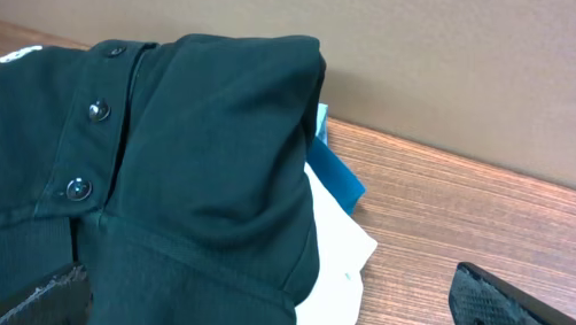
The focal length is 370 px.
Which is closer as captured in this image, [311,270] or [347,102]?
[311,270]

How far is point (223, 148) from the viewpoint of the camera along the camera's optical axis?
0.532 feet

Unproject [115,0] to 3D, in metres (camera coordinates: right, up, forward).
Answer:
(-0.157, 0.147, 0.325)

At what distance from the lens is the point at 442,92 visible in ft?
1.097

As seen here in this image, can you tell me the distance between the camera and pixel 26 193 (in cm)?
16.4

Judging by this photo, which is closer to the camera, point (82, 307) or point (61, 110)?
point (82, 307)

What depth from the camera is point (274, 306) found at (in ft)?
0.531

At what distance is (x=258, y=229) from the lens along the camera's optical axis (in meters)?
0.163

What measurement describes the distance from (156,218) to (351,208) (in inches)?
7.24

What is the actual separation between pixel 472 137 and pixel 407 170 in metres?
0.071

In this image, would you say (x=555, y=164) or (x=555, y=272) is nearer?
(x=555, y=272)

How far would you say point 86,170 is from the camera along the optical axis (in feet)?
0.572

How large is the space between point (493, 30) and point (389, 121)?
0.132 meters

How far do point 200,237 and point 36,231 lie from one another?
0.245 ft

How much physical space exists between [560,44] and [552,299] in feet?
0.730

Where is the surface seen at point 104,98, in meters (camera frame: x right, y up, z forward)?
(-0.095, 0.034, 0.189)

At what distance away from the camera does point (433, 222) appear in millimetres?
359

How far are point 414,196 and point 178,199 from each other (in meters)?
0.272

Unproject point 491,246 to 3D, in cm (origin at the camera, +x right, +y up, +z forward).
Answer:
(19.0, -7.8, 35.7)

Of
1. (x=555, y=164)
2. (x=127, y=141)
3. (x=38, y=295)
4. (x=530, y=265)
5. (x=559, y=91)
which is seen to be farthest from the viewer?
(x=555, y=164)

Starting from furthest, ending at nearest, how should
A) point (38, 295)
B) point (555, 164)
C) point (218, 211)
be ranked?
point (555, 164) → point (218, 211) → point (38, 295)

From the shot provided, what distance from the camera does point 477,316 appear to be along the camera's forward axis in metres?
0.086

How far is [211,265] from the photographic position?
156mm
